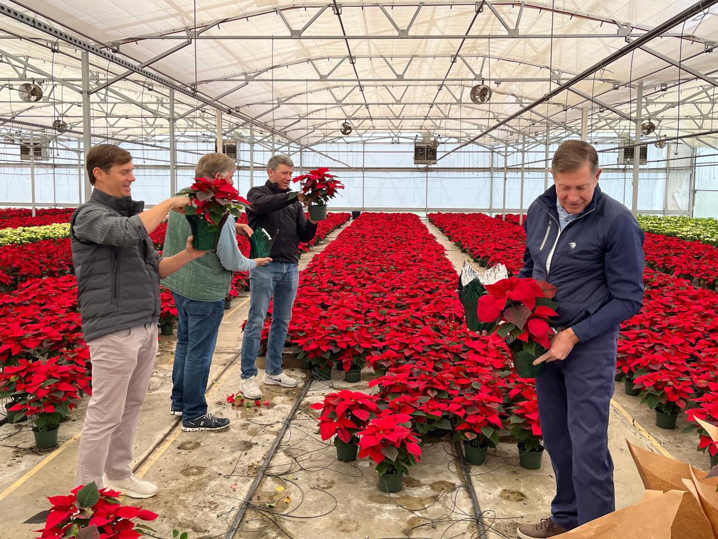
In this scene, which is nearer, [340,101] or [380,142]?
[340,101]

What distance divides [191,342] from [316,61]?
36.5 ft

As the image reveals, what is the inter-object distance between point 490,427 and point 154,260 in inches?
75.9

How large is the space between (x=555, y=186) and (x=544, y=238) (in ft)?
0.70

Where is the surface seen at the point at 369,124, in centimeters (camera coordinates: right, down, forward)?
(48, -656, 2739)

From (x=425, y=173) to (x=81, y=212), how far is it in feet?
101

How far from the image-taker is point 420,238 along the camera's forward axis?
12.9 metres

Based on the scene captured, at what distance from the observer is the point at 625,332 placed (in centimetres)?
491

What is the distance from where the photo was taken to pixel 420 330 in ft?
16.1

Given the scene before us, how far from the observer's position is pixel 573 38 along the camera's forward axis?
11.0 meters

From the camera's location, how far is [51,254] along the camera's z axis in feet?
31.5

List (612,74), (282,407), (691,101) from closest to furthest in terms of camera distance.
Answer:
(282,407)
(612,74)
(691,101)

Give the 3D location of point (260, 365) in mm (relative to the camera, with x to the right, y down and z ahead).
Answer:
(-848, 825, 5157)

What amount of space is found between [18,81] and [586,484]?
17.1 metres

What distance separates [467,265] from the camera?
233 centimetres

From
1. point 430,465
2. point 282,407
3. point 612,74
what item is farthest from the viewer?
point 612,74

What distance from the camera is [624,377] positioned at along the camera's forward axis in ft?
15.6

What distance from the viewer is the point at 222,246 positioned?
10.8ft

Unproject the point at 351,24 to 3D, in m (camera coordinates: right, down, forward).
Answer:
(-0.13, -4.41, 10.88)

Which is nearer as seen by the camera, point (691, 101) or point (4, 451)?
point (4, 451)

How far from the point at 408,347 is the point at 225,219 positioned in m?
2.29

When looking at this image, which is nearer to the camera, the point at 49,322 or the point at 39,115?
the point at 49,322

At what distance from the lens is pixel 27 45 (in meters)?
11.8
